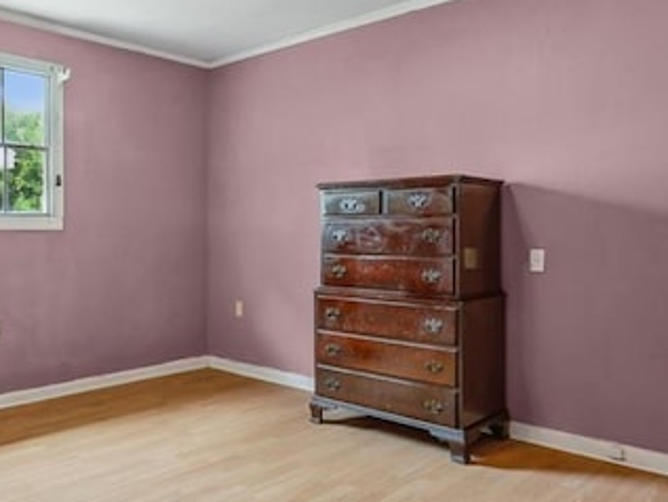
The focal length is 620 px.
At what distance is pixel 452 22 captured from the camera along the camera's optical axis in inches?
139

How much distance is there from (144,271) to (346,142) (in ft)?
5.62

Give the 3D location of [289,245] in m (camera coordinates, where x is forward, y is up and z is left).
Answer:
(4.31, 0.04, 0.33)

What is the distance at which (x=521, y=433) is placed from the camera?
131 inches

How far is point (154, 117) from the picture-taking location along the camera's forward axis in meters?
4.39

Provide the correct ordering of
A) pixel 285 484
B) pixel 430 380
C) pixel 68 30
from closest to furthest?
1. pixel 285 484
2. pixel 430 380
3. pixel 68 30

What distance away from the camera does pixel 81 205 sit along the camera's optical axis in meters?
3.93

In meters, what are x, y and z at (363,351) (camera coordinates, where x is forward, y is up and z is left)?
(3.33, -0.53, -0.14)

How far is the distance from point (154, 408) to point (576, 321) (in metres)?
2.37

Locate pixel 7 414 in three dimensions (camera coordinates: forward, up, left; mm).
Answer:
(3395, -960, 1921)

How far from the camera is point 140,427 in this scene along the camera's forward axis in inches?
129

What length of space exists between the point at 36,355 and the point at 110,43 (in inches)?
85.1

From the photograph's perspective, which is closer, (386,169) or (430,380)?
(430,380)

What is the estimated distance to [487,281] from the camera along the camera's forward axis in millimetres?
3300

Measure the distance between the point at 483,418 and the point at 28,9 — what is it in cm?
343

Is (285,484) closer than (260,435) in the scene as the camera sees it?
Yes

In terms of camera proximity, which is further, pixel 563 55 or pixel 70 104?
pixel 70 104

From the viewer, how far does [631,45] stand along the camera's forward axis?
3.02 meters

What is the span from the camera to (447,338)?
305 centimetres

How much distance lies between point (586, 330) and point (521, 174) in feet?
2.73

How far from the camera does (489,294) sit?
10.8 ft

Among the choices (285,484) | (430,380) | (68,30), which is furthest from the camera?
(68,30)

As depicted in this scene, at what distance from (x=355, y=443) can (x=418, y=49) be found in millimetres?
2230
